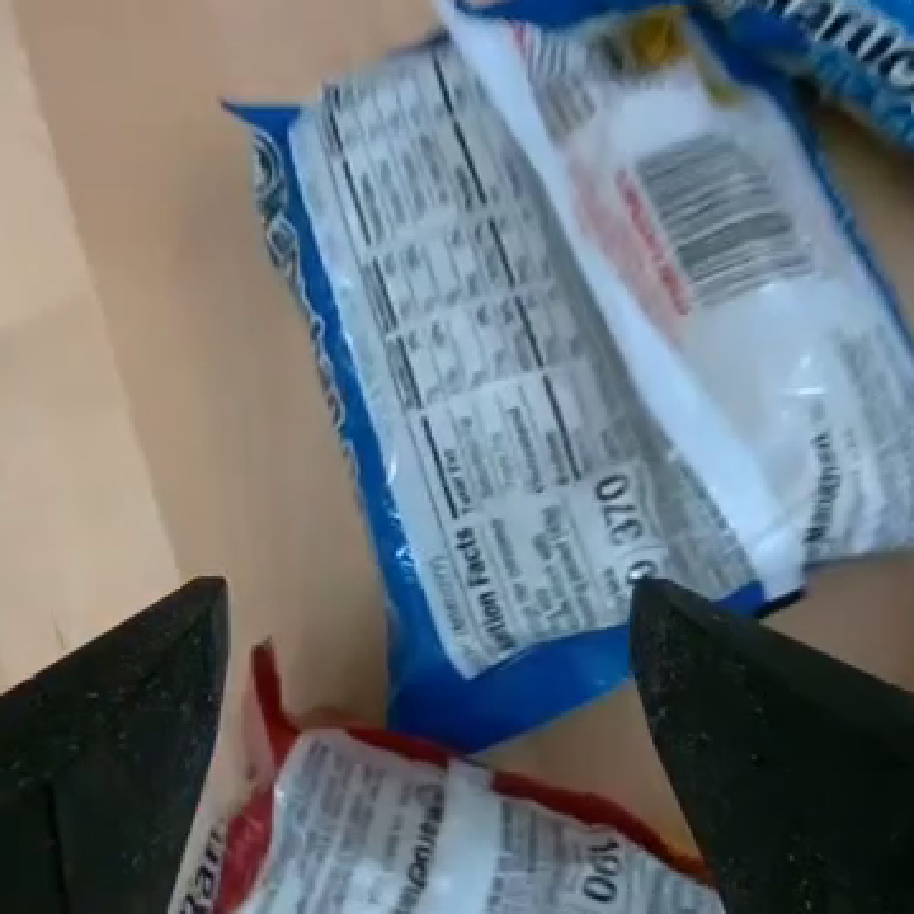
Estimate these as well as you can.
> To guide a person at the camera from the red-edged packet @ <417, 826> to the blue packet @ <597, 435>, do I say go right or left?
Right.
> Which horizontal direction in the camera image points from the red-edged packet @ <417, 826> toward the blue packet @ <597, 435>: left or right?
Right.
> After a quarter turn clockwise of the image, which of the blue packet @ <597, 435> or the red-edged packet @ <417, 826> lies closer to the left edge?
The red-edged packet.
